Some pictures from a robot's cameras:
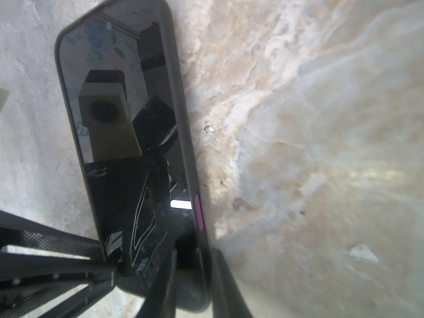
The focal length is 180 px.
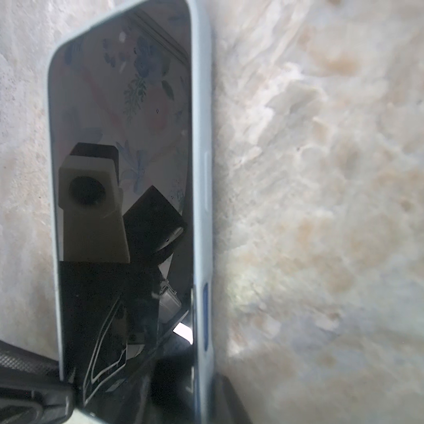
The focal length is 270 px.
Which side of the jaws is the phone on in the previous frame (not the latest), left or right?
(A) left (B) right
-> A
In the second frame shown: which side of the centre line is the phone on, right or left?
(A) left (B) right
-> A
